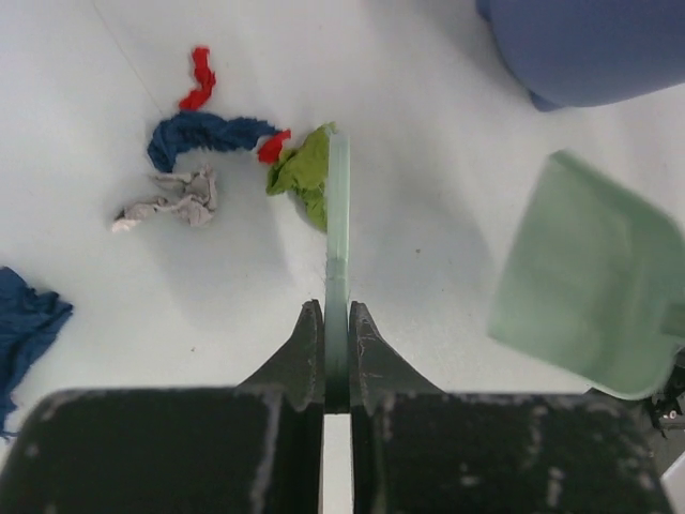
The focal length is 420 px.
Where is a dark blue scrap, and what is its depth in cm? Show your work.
Position in the image: (191, 129)
Endpoints: (148, 149), (256, 119)
Size in pixels = √((256 - 148)² + (149 - 119)²) = 112 px
Real size ≈ 8.6 cm
Depth = focal length × real size / size in pixels = 420 × 8.6 / 112 = 32.2 cm
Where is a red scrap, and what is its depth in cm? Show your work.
Position in the image: (206, 77)
Endpoints: (193, 110), (208, 50)
Size in pixels = √((208 - 193)² + (110 - 50)²) = 62 px
Real size ≈ 5.0 cm
Depth = focal length × real size / size in pixels = 420 × 5.0 / 62 = 33.9 cm
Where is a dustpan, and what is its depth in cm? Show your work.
Position in the image: (591, 295)
Endpoints: (564, 367), (640, 198)
Size in pixels = √((640 - 564)² + (367 - 198)²) = 185 px
Real size ≈ 14.1 cm
Depth = focal length × real size / size in pixels = 420 × 14.1 / 185 = 32.0 cm
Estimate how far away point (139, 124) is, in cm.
32.0
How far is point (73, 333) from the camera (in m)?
0.307
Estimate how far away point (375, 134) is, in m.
0.385
